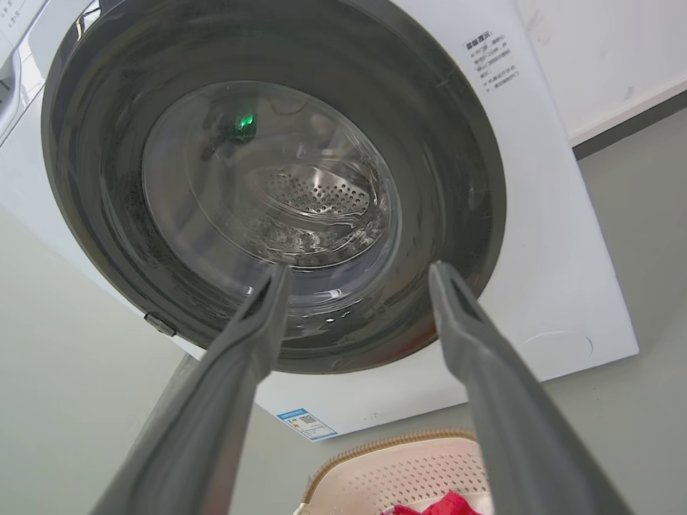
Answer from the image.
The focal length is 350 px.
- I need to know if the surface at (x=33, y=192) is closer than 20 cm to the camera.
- no
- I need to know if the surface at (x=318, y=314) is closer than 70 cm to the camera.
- yes
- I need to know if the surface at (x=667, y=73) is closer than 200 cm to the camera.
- yes
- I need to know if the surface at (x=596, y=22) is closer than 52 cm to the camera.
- no
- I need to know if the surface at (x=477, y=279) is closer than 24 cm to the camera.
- no
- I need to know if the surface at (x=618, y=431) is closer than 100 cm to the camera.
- yes
